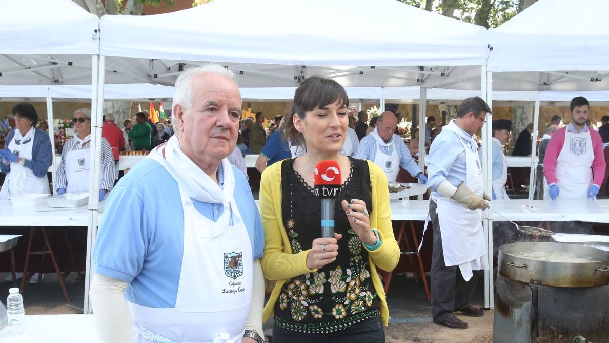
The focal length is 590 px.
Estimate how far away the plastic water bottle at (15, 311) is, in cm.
227.9
